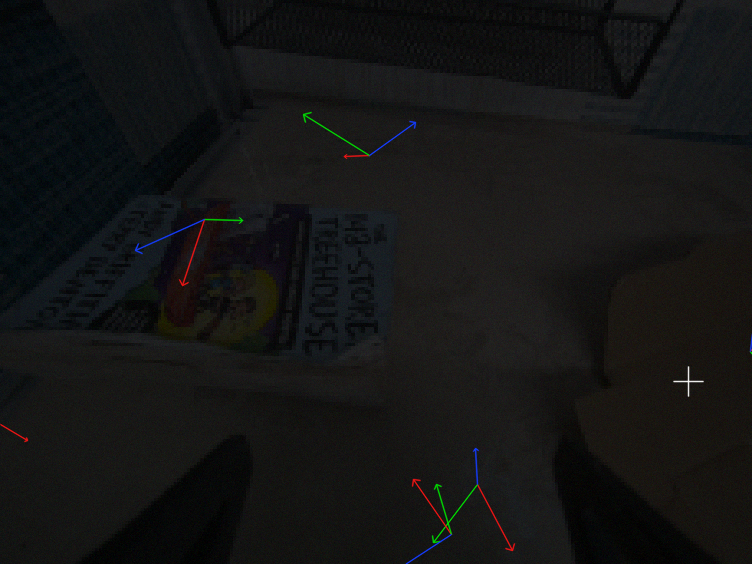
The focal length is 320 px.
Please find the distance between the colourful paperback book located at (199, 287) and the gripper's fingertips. 14.6 cm
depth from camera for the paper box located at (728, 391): 18.0 cm
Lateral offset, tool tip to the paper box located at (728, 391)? Right: 19.1 cm
